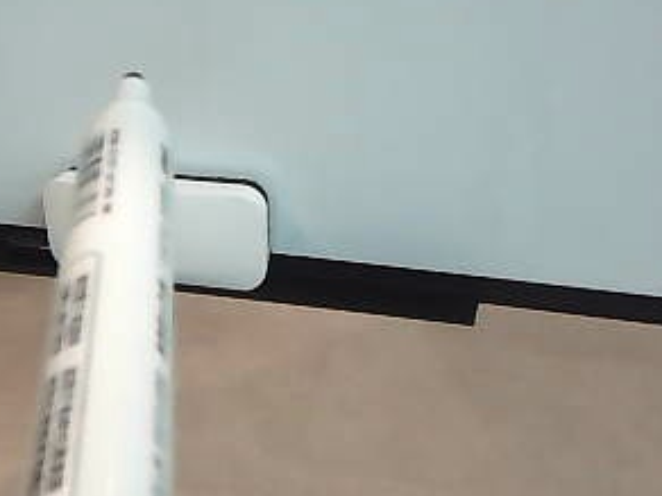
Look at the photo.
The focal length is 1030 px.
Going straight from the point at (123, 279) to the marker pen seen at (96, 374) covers 17 millimetres.
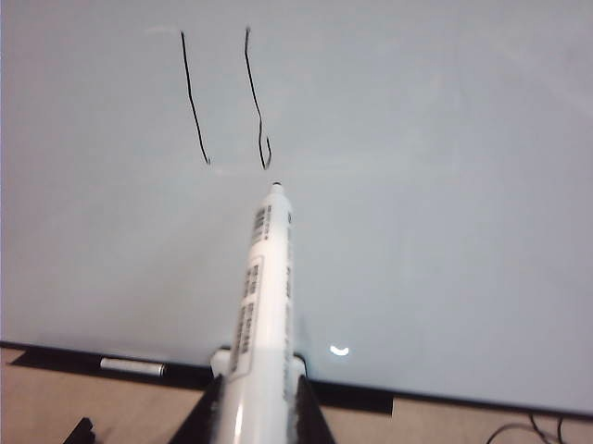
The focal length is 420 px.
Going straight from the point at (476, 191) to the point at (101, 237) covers 451 millimetres.
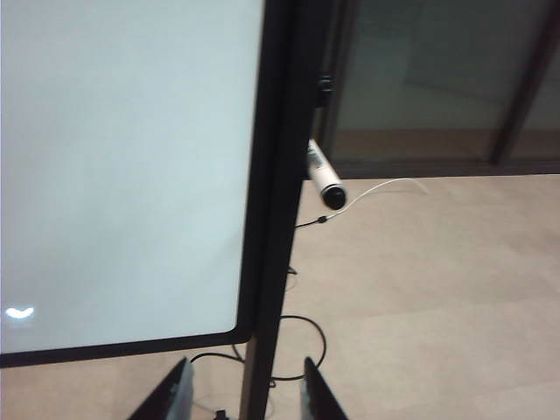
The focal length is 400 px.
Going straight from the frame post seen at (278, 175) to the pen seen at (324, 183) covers 37 millimetres.
